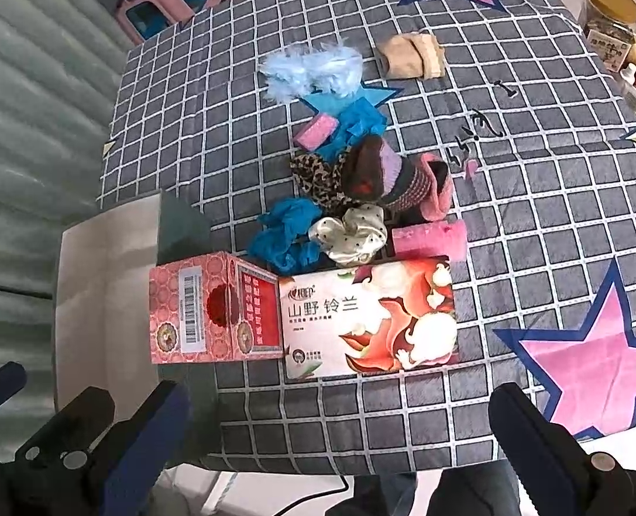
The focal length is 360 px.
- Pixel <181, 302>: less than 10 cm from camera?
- No
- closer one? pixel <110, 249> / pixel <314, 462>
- Pixel <314, 462>
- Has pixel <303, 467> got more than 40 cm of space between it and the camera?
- No
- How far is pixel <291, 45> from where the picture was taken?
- 47.2 cm
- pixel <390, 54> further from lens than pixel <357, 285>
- Yes
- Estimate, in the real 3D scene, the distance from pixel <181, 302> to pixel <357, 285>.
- 14.3 cm
